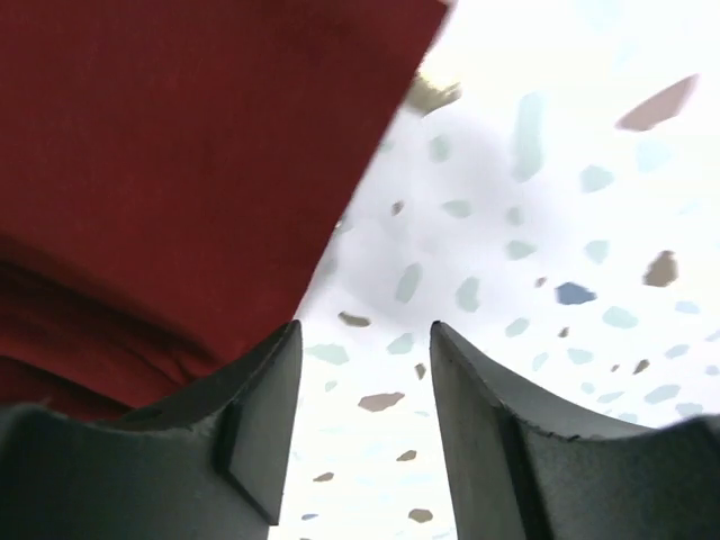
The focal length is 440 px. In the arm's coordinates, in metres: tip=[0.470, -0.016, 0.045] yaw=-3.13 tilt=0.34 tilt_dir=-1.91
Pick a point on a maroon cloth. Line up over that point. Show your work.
Maroon cloth: at (188, 141)
Spot straight below the gripper: (355, 277)
Error right in the image ≈ -0.052 m
Error up in the image ≈ 0.057 m
Image right, in the arm's axes = (cos(yaw), sin(yaw)) = (cos(-3.13), sin(-3.13)) = (-1.000, -0.012)
Image up, in the arm's axes = (-sin(yaw), cos(yaw)) = (0.012, -1.000)
Move = error right × image right + error up × image up = -0.052 × (-1.000, -0.012) + 0.057 × (0.012, -1.000) = (0.053, -0.056) m
Target = tip + move = (0.470, -0.016) + (0.053, -0.056) = (0.523, -0.072) m
Distance to move = √(0.053² + (-0.056)²) = 0.077 m
Lined up before the move (within 0.02 m)? 0.077 ≥ 0.02, so no
